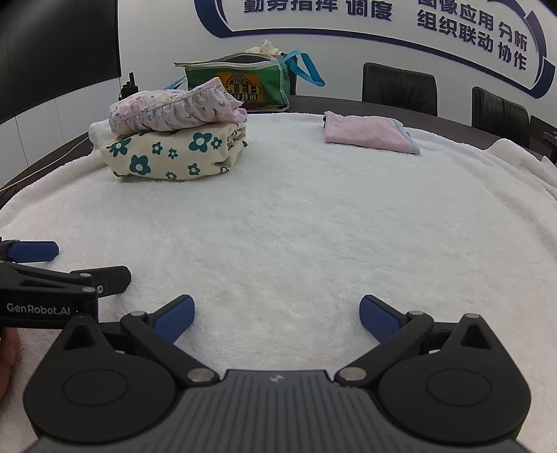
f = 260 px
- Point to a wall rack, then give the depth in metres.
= Can't see any wall rack
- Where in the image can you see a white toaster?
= Not in frame
- Locate any towel with one point.
= (x=314, y=226)
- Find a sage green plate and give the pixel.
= Not in view
